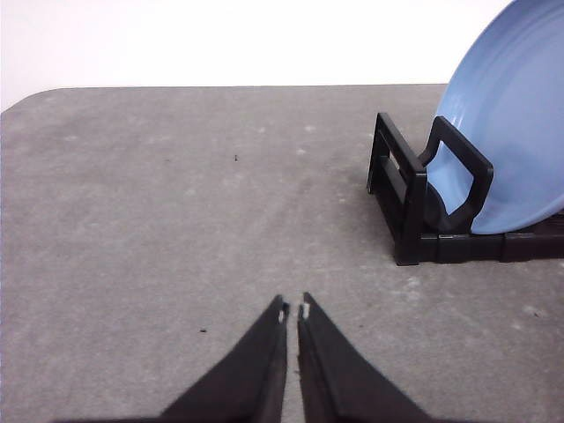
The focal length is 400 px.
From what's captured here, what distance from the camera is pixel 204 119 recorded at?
562mm

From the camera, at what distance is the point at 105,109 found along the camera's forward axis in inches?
23.33

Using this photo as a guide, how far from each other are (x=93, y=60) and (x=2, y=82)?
16.2 centimetres

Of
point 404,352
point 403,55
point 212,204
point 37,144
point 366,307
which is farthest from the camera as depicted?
point 403,55

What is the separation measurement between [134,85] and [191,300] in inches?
20.85

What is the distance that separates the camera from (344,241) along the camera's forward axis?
334mm

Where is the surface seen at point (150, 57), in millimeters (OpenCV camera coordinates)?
(-235, -252, 660)

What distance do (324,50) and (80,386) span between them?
1.979 feet

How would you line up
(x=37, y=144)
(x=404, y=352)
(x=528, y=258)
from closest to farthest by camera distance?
(x=404, y=352) < (x=528, y=258) < (x=37, y=144)

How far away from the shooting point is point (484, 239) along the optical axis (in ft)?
0.986

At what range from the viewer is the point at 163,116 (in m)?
0.572

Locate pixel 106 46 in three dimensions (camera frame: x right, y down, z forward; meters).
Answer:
(-0.301, -0.265, 0.646)

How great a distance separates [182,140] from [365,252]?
0.293 m

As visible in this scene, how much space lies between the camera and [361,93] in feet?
2.179

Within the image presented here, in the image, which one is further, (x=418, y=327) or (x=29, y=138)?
(x=29, y=138)

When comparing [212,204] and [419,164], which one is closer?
[419,164]

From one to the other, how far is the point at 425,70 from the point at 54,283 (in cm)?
64.7

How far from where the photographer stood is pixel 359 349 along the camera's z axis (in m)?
0.243

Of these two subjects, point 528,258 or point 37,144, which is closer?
point 528,258

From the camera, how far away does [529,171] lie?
302 mm

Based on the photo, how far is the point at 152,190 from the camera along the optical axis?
15.71 inches

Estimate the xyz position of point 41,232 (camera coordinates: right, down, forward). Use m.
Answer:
(-0.213, 0.018, 0.340)

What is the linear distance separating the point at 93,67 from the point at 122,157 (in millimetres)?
299
